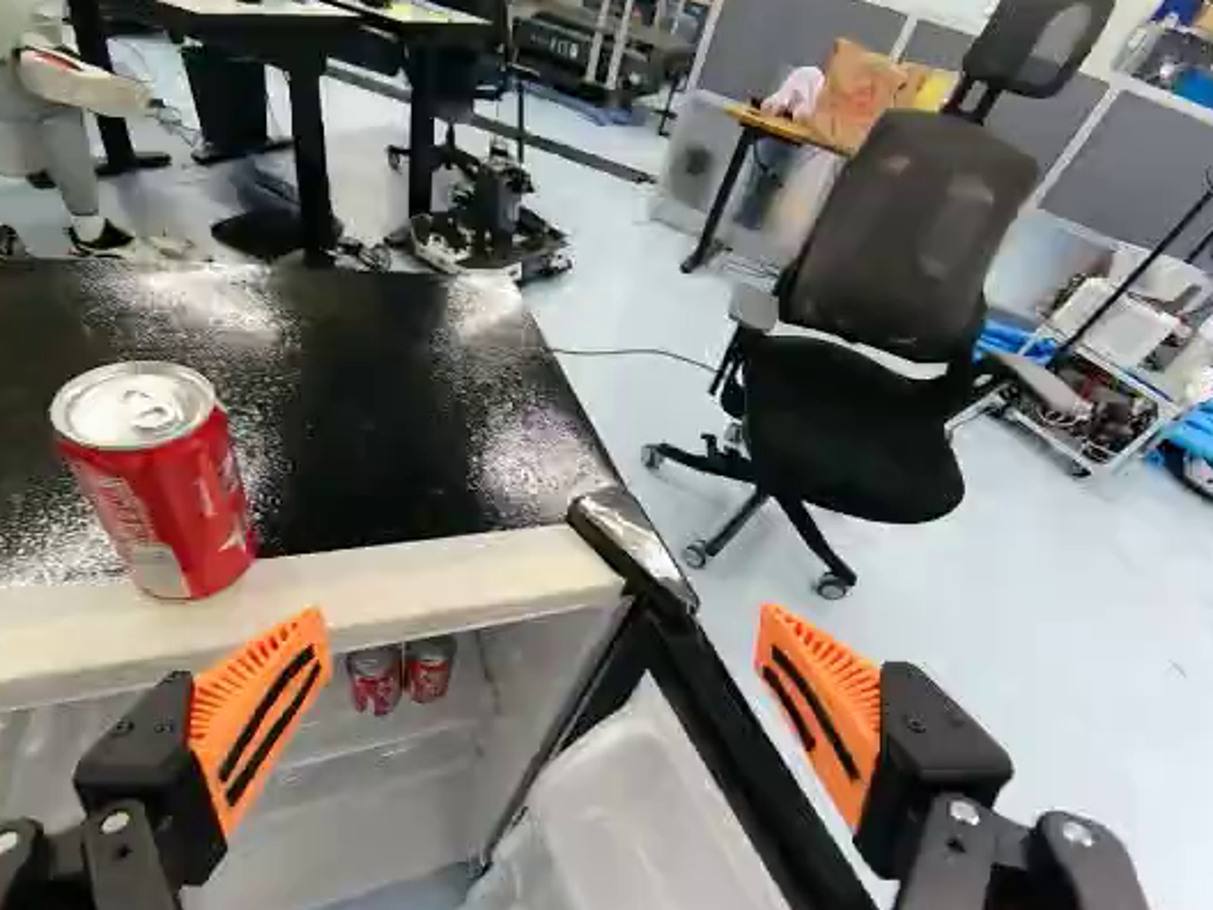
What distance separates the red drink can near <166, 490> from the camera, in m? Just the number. 0.22
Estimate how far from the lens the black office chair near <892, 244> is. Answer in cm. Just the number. 117
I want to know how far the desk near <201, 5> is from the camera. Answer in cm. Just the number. 128
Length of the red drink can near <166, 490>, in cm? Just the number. 11
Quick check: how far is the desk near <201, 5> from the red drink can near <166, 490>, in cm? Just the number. 173
